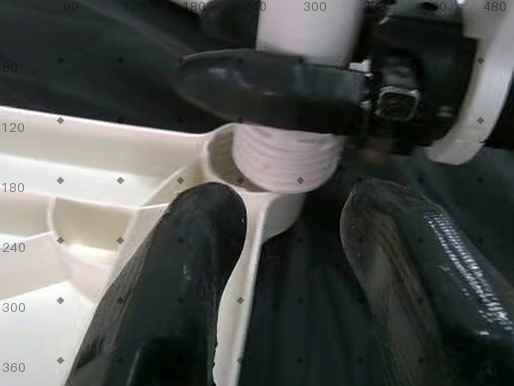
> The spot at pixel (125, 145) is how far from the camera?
Approximately 0.255 meters.
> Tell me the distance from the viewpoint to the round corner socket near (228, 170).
Depth: 0.235 meters.
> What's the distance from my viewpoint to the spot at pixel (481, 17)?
About 0.135 meters from the camera.
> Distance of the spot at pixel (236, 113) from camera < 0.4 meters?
yes
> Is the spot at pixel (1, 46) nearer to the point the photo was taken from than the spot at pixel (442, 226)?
no
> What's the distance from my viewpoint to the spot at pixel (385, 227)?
Its depth is about 0.077 meters.
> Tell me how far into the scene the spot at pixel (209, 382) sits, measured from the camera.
0.066 meters.
